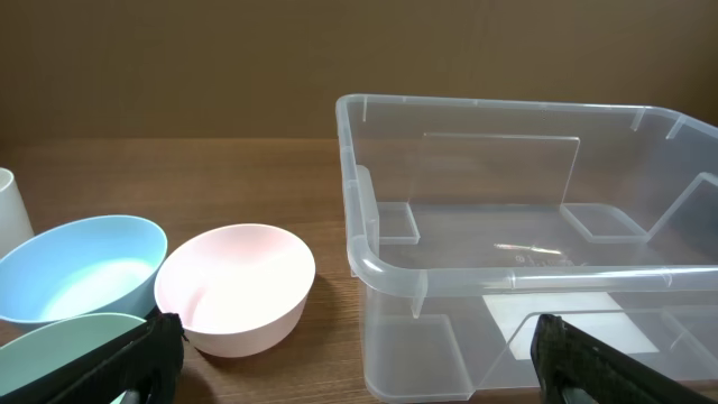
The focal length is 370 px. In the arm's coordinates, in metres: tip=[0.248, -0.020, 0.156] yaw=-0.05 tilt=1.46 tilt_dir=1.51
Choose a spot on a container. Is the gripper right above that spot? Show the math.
Container: at (532, 207)
Going straight down, the gripper lands: below the picture
Error right in the picture ≈ 0.232 m
Error up in the picture ≈ 0.325 m
Picture right, in the arm's axes = (cos(yaw), sin(yaw)) = (cos(-0.05), sin(-0.05)) = (0.999, -0.050)
Picture up, in the arm's axes = (-sin(yaw), cos(yaw)) = (0.050, 0.999)
Move = error right · picture right + error up · picture up = 0.232 · (0.999, -0.050) + 0.325 · (0.050, 0.999) = (0.248, 0.313) m
New position = tip + move = (0.248, -0.020) + (0.248, 0.313) = (0.496, 0.293) m
Length of the move = √(0.248² + 0.313²) = 0.399 m
Lined up (within 0.02 m)? 0.399 ≥ 0.02, so no
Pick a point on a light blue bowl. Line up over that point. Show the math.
Light blue bowl: at (81, 269)
Going straight down, the gripper lands: below the picture
Error right in the picture ≈ -0.242 m
Error up in the picture ≈ 0.181 m
Picture right, in the arm's axes = (cos(yaw), sin(yaw)) = (cos(-0.05), sin(-0.05)) = (0.999, -0.050)
Picture up, in the arm's axes = (-sin(yaw), cos(yaw)) = (0.050, 0.999)
Move = error right · picture right + error up · picture up = -0.242 · (0.999, -0.050) + 0.181 · (0.050, 0.999) = (-0.233, 0.193) m
New position = tip + move = (0.248, -0.020) + (-0.233, 0.193) = (0.015, 0.173) m
Length of the move = √((-0.233)² + 0.193²) = 0.303 m
Lined up before the move (within 0.02 m)? 0.303 ≥ 0.02, so no
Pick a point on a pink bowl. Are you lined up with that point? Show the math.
Pink bowl: at (236, 276)
Going straight down, the gripper lands: below the picture
Error right in the picture ≈ -0.101 m
Error up in the picture ≈ 0.180 m
Picture right, in the arm's axes = (cos(yaw), sin(yaw)) = (cos(-0.05), sin(-0.05)) = (0.999, -0.050)
Picture up, in the arm's axes = (-sin(yaw), cos(yaw)) = (0.050, 0.999)
Move = error right · picture right + error up · picture up = -0.101 · (0.999, -0.050) + 0.180 · (0.050, 0.999) = (-0.092, 0.185) m
New position = tip + move = (0.248, -0.020) + (-0.092, 0.185) = (0.156, 0.165) m
Length of the move = √((-0.092)² + 0.185²) = 0.207 m
Lined up (within 0.02 m)? 0.207 ≥ 0.02, so no
